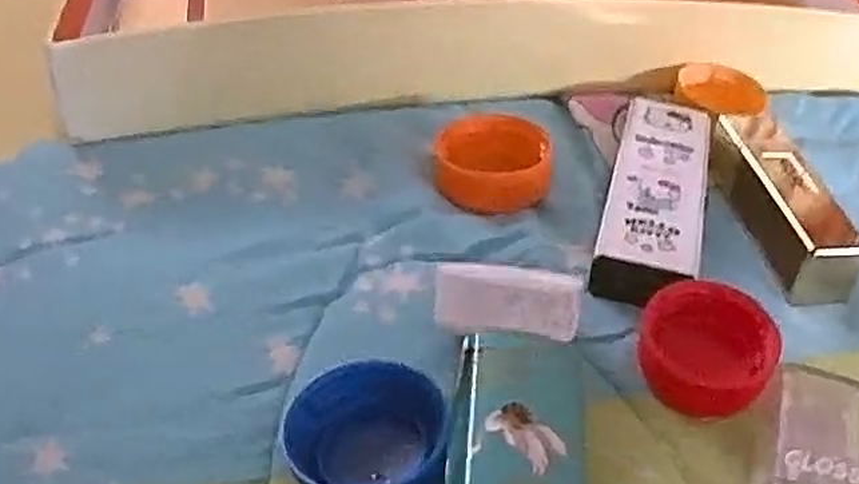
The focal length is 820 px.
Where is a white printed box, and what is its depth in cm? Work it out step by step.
Position in the image: (653, 202)
Edges: (606, 196), (706, 216)
Size in the image = sqrt((706 - 606)^2 + (216 - 196)^2) = 102 px
True size ≈ 2.5 cm
Depth = focal length * true size / size in the image = 820 * 2.5 / 102 = 20.1 cm
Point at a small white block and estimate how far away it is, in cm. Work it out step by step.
Position in the image: (510, 302)
Edges: (435, 296), (581, 308)
Size in the image = sqrt((581 - 435)^2 + (308 - 296)^2) = 146 px
True size ≈ 3.1 cm
Depth = focal length * true size / size in the image = 820 * 3.1 / 146 = 17.4 cm
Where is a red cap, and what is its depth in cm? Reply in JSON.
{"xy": [711, 349], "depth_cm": 17.3}
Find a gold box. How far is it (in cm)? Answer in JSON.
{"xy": [791, 206], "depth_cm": 19.6}
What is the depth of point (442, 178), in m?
0.204
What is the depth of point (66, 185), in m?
0.194
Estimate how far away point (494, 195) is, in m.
0.201
